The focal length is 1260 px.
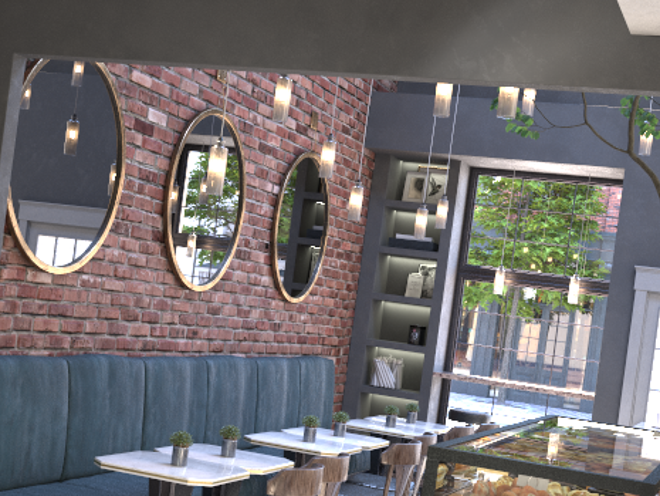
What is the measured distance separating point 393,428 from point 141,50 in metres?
4.60

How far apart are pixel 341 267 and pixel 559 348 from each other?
209 cm

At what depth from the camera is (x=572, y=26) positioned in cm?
472

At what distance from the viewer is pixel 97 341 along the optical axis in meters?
7.07

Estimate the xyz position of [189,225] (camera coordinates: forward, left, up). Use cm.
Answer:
(798, 89, 14)

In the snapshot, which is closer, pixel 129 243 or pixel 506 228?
pixel 129 243

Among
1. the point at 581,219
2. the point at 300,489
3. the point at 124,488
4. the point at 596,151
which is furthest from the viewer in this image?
the point at 581,219

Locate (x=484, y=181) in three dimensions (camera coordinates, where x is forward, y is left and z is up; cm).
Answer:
(1163, -141, 61)

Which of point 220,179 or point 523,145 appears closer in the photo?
point 220,179

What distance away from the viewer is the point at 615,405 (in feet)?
34.0

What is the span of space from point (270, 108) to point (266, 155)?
0.34 metres

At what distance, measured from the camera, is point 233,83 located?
8.45m

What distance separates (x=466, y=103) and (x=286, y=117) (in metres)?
4.75

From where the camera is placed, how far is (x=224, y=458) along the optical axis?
20.7 feet

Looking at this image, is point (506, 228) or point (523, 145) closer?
point (523, 145)

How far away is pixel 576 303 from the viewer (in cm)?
1105

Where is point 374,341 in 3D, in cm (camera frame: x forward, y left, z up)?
(1141, -40, -85)

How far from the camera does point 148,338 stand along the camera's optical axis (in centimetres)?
767

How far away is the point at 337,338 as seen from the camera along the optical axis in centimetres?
1109

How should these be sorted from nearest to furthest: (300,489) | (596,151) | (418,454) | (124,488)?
(300,489), (124,488), (418,454), (596,151)

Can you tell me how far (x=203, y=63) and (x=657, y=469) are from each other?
9.19ft

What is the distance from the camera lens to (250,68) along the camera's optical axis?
5162 millimetres

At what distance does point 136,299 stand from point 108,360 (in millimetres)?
663
